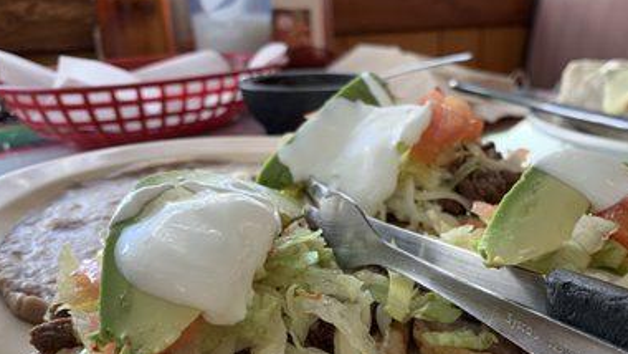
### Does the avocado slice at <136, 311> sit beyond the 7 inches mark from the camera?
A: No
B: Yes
B

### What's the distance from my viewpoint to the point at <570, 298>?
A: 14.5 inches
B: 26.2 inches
A

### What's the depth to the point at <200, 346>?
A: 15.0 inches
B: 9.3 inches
A

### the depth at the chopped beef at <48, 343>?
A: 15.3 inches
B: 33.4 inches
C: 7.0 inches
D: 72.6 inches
A

